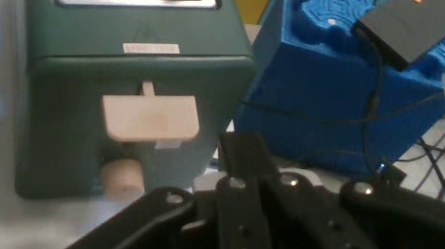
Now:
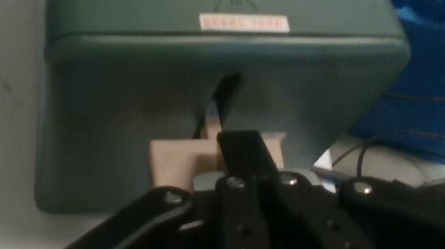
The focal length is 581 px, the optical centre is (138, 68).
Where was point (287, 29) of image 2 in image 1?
[178, 52]
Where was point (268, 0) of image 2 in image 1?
[167, 34]
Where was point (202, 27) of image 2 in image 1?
[125, 51]
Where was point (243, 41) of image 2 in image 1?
[151, 59]
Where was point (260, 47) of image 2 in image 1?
[162, 63]
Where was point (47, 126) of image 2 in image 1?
[27, 122]
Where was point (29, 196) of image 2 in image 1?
[10, 187]
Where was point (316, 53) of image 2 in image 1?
[197, 66]
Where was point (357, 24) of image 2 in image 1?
[223, 48]
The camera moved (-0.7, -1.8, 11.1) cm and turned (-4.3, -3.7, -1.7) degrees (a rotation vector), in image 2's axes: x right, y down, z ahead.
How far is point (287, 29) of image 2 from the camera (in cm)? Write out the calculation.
In image 1: (178, 52)
Lens distortion: small
With the camera's turn undone = (178, 52) rotated by (4.3, 3.7, 1.7) degrees = (217, 10)
Parallax in x = 217 - 287 = -70 px
Pixels from centre = 217 - 138 = 79 px
Depth = (focal length * move right - pixels from centre * move ahead) / parallax = (581 * (-0.7) - 79 * 11.1) / (-70) = (-406.7 - 876.9) / (-70) = -1283.6 / (-70) = 18.3 cm
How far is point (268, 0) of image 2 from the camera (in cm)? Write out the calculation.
In image 1: (167, 34)
Lens distortion: small
With the camera's turn undone = (167, 34) rotated by (4.3, 3.7, 1.7) degrees = (207, -9)
Parallax in x = 207 - 268 = -61 px
Pixels from centre = 207 - 138 = 69 px
Depth = (focal length * move right - pixels from centre * move ahead) / parallax = (581 * (-0.7) - 69 * 11.1) / (-61) = (-406.7 - 765.9) / (-61) = -1172.6 / (-61) = 19.2 cm
